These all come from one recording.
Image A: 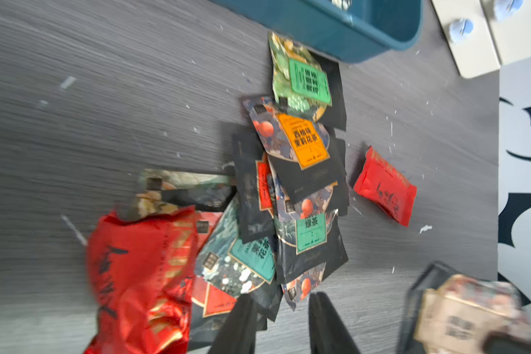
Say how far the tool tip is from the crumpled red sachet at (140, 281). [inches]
2.9 inches
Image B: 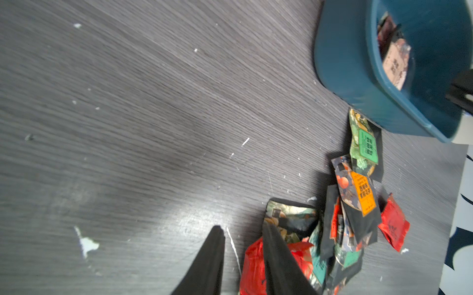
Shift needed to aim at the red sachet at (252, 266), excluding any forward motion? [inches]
right 0.4 inches / down 2.4 inches
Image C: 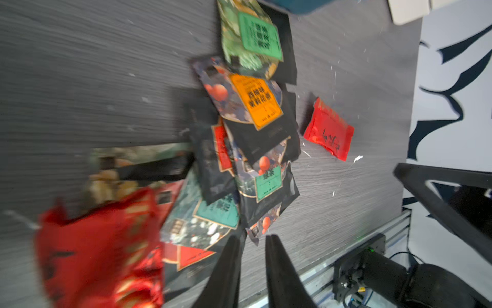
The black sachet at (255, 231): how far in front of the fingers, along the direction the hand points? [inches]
2.3 inches
